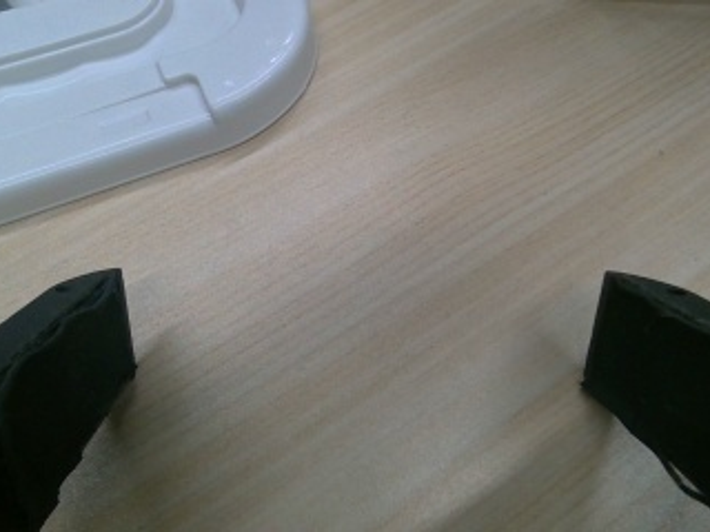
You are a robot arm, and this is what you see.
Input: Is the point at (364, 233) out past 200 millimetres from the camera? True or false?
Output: False.
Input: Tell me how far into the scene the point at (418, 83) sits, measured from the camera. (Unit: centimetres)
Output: 13.4 centimetres.
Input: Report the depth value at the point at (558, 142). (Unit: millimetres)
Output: 128 millimetres.
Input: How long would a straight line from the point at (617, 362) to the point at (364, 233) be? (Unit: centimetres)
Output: 5.5 centimetres.
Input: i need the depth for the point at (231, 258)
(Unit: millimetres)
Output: 106 millimetres.
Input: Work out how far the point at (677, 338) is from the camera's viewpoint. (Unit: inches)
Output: 2.8 inches.
